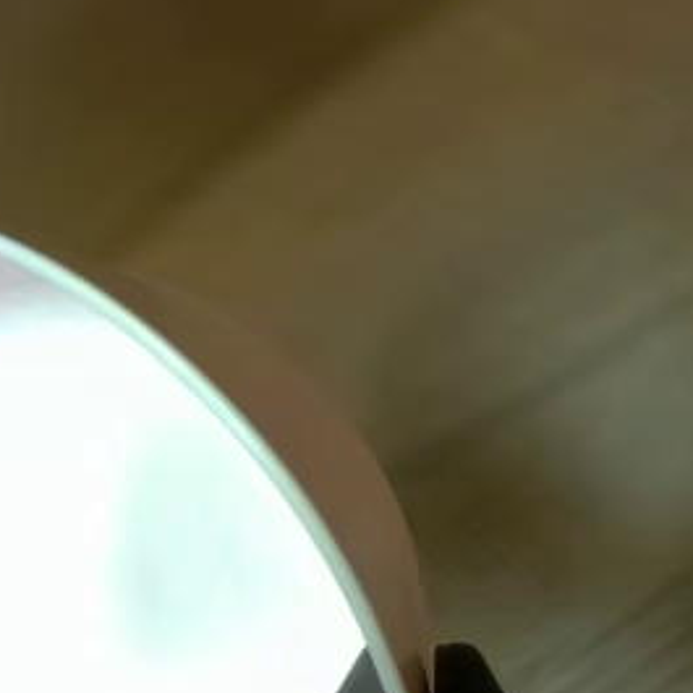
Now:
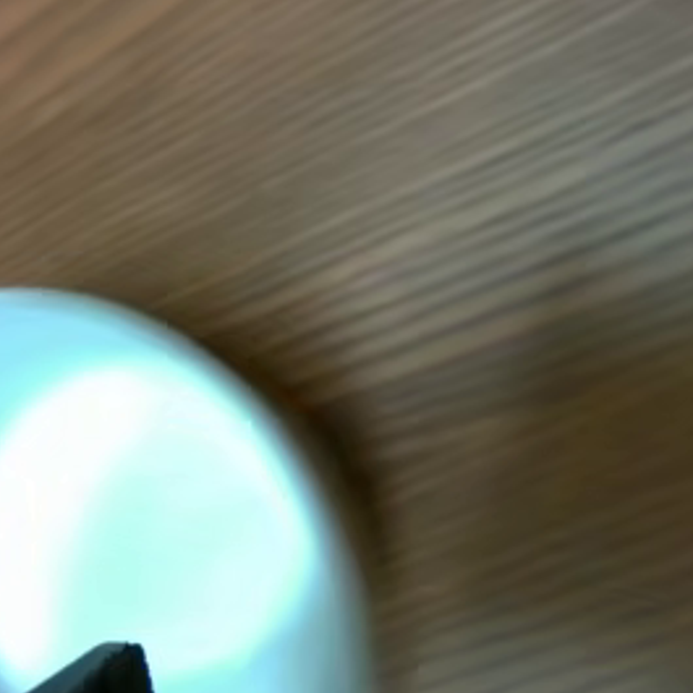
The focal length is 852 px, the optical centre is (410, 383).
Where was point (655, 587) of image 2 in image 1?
[498, 555]
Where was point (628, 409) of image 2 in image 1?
[474, 471]
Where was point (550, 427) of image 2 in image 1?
[440, 485]
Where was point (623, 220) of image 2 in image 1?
[460, 385]
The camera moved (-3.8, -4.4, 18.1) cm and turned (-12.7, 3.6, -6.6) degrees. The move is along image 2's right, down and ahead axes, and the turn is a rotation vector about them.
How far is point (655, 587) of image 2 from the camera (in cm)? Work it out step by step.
Match in image 1: (498, 555)
Lens distortion: small
Without the rotation = (498, 555) rotated by (12.7, -3.6, 6.6) degrees = (434, 370)
Disparity in x = 434 − 655 = -221 px
Pixels from centre = 434 − 410 = 24 px
Depth = (focal length × move right − pixels from centre × move ahead) / disparity = (852 × (-3.8) − 24 × 18.1) / (-221) = (-3237.6 − 434.4) / (-221) = -3672 / (-221) = 16.6 cm
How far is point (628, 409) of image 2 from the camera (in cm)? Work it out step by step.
Match in image 1: (474, 471)
Lens distortion: small
Without the rotation = (474, 471) rotated by (12.7, -3.6, 6.6) degrees = (421, 285)
Disparity in x = 421 − 628 = -207 px
Pixels from centre = 421 − 410 = 11 px
Depth = (focal length × move right − pixels from centre × move ahead) / disparity = (852 × (-3.8) − 11 × 18.1) / (-207) = (-3237.6 − 199.1) / (-207) = -3436.7 / (-207) = 16.6 cm
